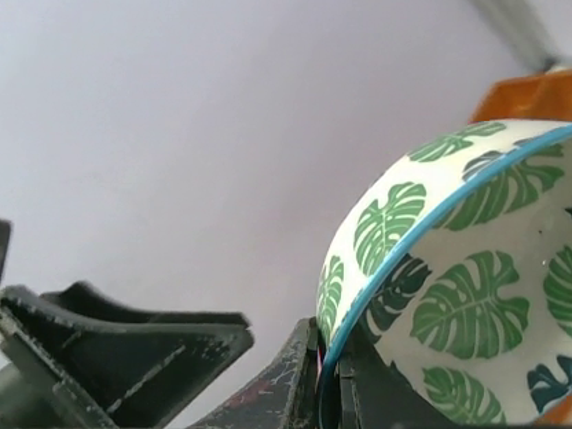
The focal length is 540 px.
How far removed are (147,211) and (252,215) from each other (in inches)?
4.86

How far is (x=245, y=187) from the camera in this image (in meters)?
0.672

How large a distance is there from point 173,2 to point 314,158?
23.0 cm

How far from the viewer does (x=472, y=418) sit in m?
0.171

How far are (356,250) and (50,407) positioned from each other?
0.227 metres

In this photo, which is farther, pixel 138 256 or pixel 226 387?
pixel 226 387

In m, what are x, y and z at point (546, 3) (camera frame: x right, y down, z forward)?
(0.299, -0.243, 0.606)

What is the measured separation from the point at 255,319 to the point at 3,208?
323 millimetres

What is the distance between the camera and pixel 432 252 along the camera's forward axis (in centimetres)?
16.9

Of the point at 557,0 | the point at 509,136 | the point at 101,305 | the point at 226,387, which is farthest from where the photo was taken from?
the point at 226,387

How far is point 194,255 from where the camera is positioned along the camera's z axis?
2.255 feet

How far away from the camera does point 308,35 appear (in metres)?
0.630

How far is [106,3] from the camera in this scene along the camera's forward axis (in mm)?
583

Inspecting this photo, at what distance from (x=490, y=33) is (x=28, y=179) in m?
0.569

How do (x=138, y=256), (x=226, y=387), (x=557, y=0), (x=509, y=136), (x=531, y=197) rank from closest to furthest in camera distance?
(x=509, y=136) < (x=531, y=197) < (x=557, y=0) < (x=138, y=256) < (x=226, y=387)

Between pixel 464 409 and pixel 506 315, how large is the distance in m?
0.036

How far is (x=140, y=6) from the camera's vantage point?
0.589 meters

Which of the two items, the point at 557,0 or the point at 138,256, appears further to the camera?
the point at 138,256

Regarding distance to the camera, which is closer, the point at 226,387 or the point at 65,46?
the point at 65,46

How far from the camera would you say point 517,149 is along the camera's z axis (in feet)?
0.346

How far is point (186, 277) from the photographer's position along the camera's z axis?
695mm

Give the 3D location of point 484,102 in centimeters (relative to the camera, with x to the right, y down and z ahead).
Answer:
(22.9, -12.9, 61.0)

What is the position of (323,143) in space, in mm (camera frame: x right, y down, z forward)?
(48, -86, 673)
